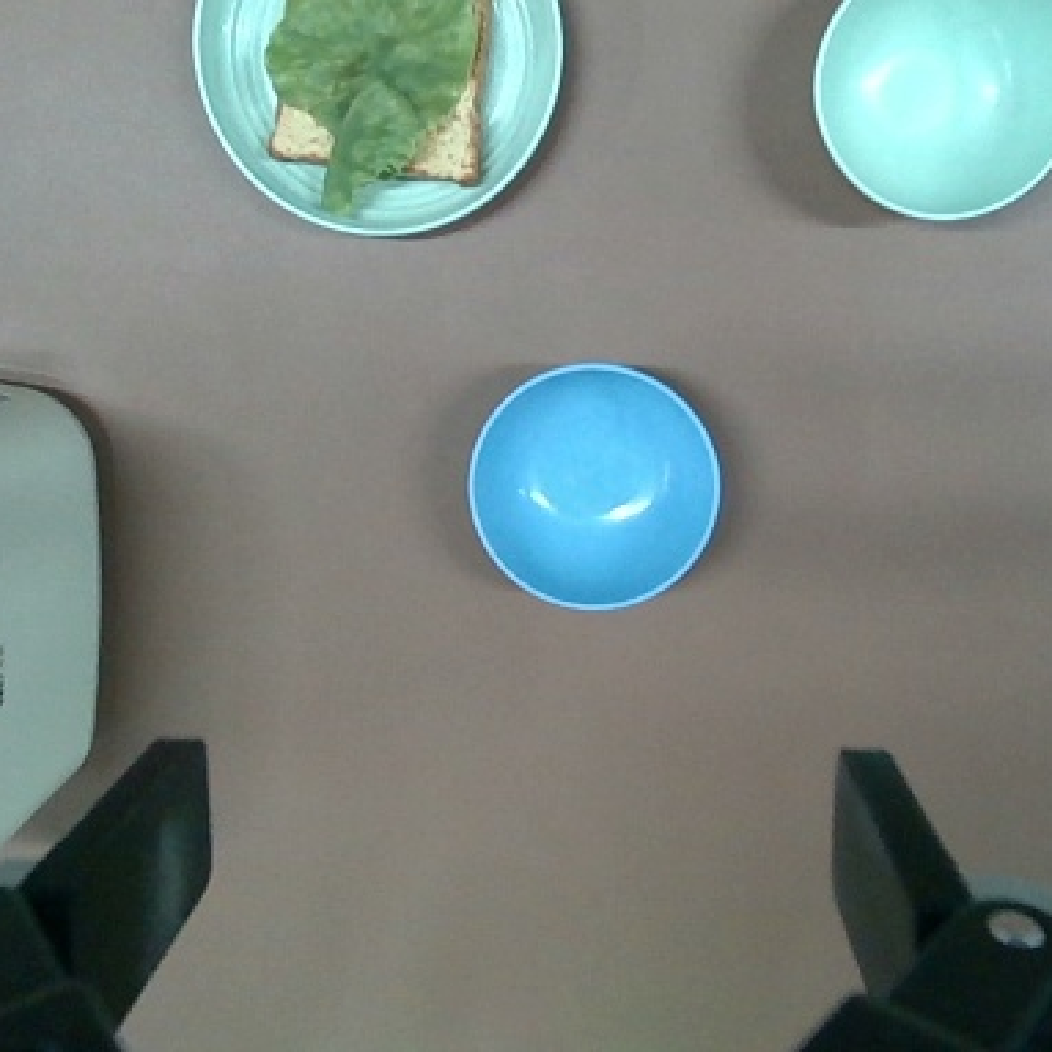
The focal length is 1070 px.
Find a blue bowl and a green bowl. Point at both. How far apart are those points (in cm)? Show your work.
Blue bowl: at (591, 482), depth ≈ 61.8 cm
Green bowl: at (951, 50), depth ≈ 56.7 cm
Difference in the image plane ≈ 30.3 cm
Depth difference = 61.8 - 56.7 = 5.1 cm
Total distance = √(difference in the image plane² + depth difference²) = √(30.3² + 5.1²) = 30.7 cm
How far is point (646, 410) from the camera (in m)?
0.60
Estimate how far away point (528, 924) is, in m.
0.67
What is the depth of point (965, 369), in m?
0.61
